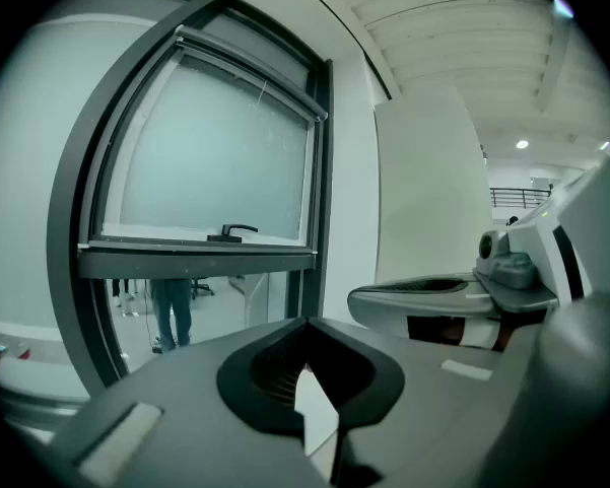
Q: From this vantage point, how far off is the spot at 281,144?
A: The spot at 281,144 sits about 32.8 inches away.
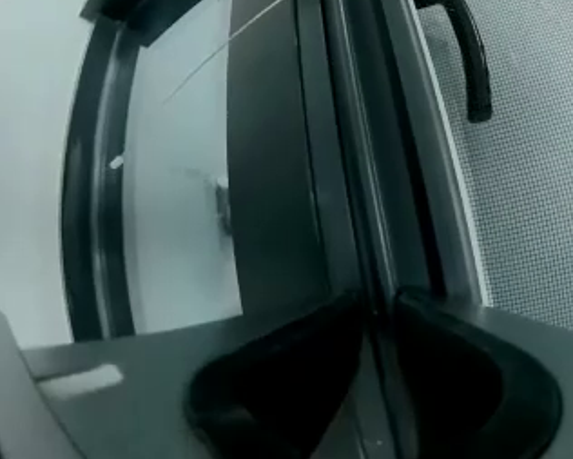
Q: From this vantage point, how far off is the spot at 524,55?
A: The spot at 524,55 sits about 4.3 inches away.
